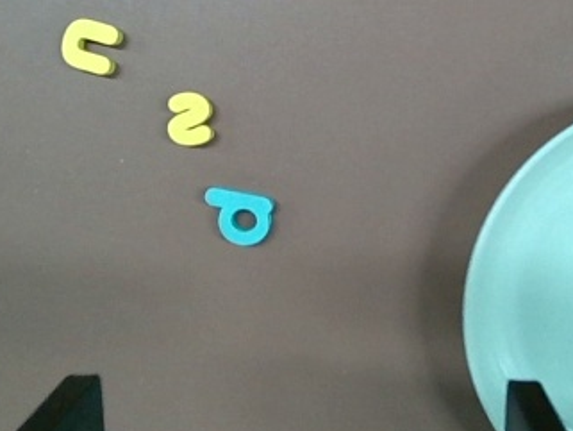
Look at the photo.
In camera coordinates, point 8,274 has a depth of fourteen inches.
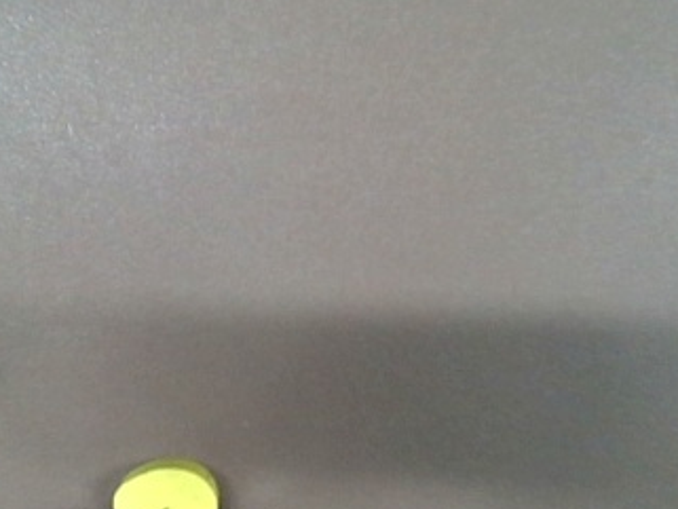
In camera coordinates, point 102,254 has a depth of six inches.
